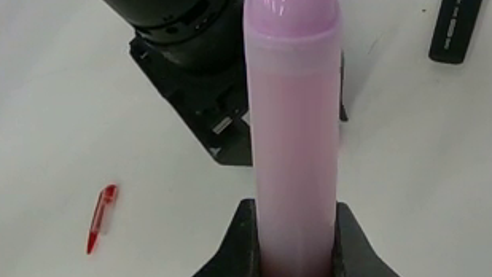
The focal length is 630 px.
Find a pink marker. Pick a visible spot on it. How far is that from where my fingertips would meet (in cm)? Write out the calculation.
Where the fingertips would meet: pixel (299, 219), depth ≈ 14.9 cm
Pink marker: pixel (290, 10), depth ≈ 8.4 cm
Ahead = object depth - fingertip depth = 8.4 - 14.9 = -6.5 cm
Right of the fingertips ≈ 0.0 cm
Down from the fingertips ≈ -3.7 cm
Distance = √(ahead² + right² + down²) = √((-6.5)² + 0.0² + (-3.7)²) = 7.5 cm
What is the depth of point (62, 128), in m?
0.50
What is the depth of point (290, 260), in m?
0.11
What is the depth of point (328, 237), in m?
0.11
